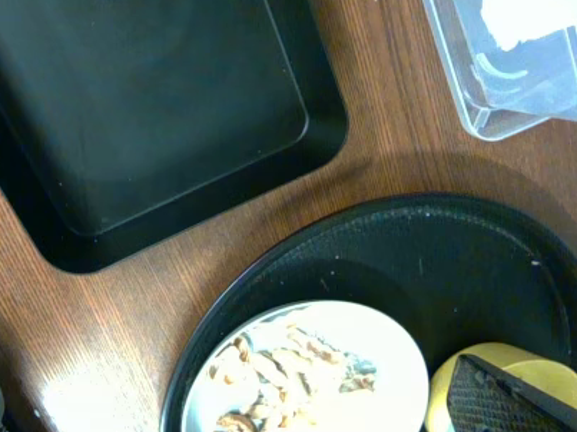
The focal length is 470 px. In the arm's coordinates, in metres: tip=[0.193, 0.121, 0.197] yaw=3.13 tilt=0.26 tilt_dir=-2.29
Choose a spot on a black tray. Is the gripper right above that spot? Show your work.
Black tray: at (443, 259)
Spot straight below the gripper: (170, 189)
Gap right in the picture ≈ 0.199 m
Gap up in the picture ≈ -0.058 m
Picture right, in the arm's axes = (cos(yaw), sin(yaw)) = (cos(3.13), sin(3.13)) = (-1.000, 0.012)
Picture up, in the arm's axes = (-sin(yaw), cos(yaw)) = (-0.012, -1.000)
Move = gap right * picture right + gap up * picture up = 0.199 * (-1.000, 0.012) + (-0.058) * (-0.012, -1.000) = (-0.198, 0.060) m
New position = tip + move = (0.193, 0.121) + (-0.198, 0.060) = (-0.005, 0.181) m
Length of the move = sqrt((-0.198)^2 + 0.060^2) = 0.207 m
Lined up (within 0.02 m)? 0.207 >= 0.02, so no
